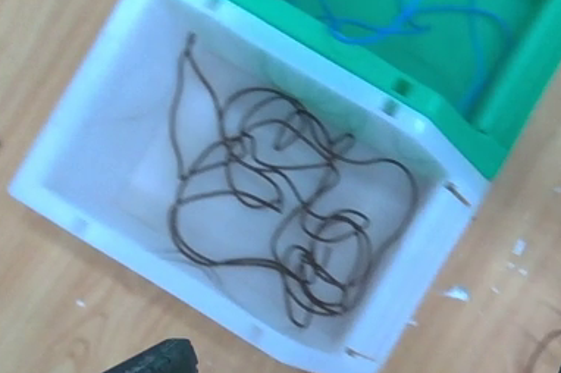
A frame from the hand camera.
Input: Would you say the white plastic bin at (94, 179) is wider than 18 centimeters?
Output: no
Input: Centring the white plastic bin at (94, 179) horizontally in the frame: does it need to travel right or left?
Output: right
